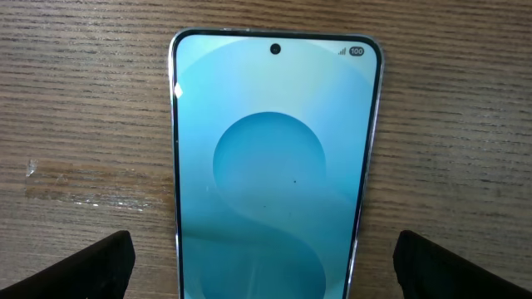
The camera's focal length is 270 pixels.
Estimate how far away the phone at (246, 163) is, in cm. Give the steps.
Real size ~ 7.6 cm
Endpoints: (174, 163), (367, 163)
Size in the image = 367 - 174 = 193 px
Depth = focal length * real size / size in the image = 270 * 7.6 / 193 = 10.6 cm
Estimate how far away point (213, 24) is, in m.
0.097
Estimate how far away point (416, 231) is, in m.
0.115
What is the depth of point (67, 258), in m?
0.070
